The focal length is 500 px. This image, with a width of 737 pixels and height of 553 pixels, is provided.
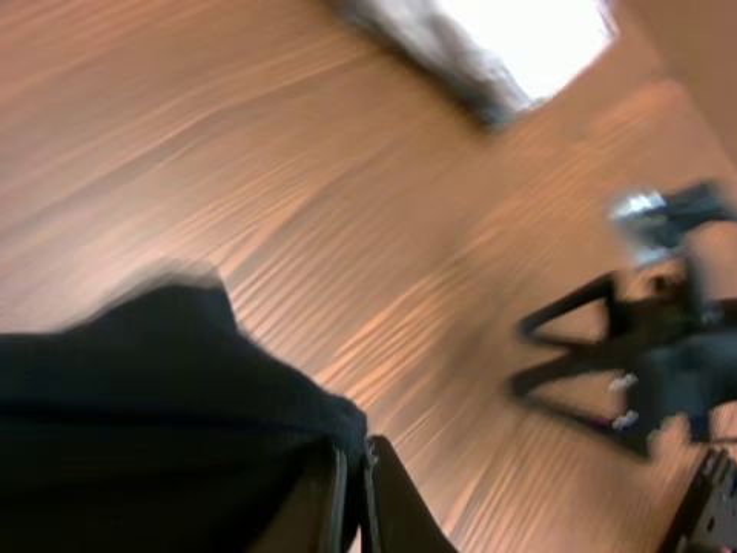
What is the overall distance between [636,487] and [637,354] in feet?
1.155

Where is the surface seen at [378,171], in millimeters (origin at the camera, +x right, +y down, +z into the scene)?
(9, -98, 468)

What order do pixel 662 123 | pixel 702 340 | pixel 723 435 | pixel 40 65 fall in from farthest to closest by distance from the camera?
pixel 662 123
pixel 723 435
pixel 40 65
pixel 702 340

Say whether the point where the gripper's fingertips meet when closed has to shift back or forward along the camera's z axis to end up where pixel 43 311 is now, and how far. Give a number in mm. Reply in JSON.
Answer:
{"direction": "forward", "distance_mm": 228}

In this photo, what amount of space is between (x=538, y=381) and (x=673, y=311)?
84 millimetres

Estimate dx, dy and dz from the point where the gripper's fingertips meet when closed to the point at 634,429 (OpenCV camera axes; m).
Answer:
(0.143, 0.046, 0.167)

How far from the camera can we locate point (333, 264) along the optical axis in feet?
1.395

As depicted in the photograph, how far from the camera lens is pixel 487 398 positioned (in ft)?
1.518

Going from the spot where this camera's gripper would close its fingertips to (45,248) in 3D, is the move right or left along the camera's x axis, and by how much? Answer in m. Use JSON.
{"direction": "left", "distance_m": 0.217}

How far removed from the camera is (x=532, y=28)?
1.542 feet

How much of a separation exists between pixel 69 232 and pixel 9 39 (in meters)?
0.151

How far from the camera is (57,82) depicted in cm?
36.0

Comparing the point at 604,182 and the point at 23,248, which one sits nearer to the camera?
the point at 23,248

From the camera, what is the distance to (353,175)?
45.6cm

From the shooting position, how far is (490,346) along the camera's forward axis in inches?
18.80

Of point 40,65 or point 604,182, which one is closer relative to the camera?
point 40,65

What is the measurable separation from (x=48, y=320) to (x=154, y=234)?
9.1cm

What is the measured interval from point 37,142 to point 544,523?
20.53 inches

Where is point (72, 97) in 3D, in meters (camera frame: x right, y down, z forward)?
(-0.220, -0.133, 0.363)

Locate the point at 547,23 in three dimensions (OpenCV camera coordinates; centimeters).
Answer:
(17.1, -24.2, 47.8)

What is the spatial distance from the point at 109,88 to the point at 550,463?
502mm

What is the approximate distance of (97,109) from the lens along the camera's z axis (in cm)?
36.9

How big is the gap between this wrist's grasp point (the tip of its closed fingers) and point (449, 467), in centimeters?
36.4

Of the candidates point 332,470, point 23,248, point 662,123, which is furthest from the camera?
point 662,123

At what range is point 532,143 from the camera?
571 mm

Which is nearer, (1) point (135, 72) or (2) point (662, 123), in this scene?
(1) point (135, 72)

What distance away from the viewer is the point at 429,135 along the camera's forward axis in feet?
1.661
